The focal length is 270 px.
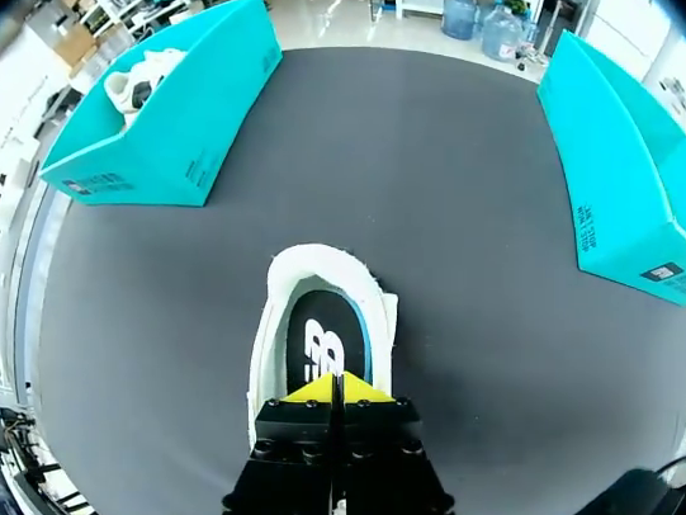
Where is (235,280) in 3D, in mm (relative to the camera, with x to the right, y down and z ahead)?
(-104, 22, 242)

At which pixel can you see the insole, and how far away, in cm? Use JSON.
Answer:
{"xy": [325, 331], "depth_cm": 14.1}

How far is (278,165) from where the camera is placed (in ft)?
0.903

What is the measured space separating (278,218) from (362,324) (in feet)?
0.530

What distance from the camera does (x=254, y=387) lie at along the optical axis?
0.127 meters

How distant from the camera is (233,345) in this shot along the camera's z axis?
0.224m

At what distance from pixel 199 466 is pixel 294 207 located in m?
0.299

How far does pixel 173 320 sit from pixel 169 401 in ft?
0.303

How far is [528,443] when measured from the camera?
0.535ft

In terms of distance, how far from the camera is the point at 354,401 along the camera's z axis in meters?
0.083

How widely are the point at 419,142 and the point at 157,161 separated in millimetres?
263

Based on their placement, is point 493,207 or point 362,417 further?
point 493,207

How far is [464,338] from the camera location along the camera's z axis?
204 mm

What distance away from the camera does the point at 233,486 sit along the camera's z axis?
180 mm

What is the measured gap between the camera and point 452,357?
201 millimetres

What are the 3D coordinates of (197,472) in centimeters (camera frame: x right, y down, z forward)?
(-16.1, 23.2, 18.6)

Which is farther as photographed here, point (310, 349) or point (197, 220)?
point (197, 220)

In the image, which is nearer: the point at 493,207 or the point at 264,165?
the point at 493,207
